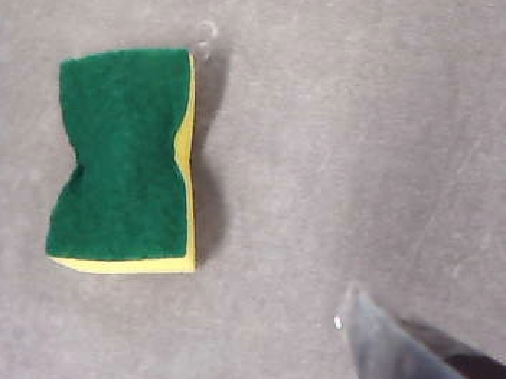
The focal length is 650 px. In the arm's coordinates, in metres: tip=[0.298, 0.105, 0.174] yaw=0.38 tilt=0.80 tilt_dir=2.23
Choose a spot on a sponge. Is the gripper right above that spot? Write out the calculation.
Sponge: pixel (124, 206)
Spot straight below the gripper: (261, 376)
Gap right in the picture ≈ -0.052 m
Gap up in the picture ≈ 0.069 m
Picture right, in the arm's axes = (cos(yaw), sin(yaw)) = (cos(0.38), sin(0.38)) = (0.929, 0.371)
Picture up, in the arm's axes = (-sin(yaw), cos(yaw)) = (-0.371, 0.929)
Move = gap right × picture right + gap up × picture up = -0.052 × (0.929, 0.371) + 0.069 × (-0.371, 0.929) = (-0.074, 0.045) m
New position = tip + move = (0.298, 0.105) + (-0.074, 0.045) = (0.224, 0.150) m
Distance to move = √((-0.074)² + 0.045²) = 0.087 m
Lined up (within 0.02 m)? 0.087 ≥ 0.02, so no
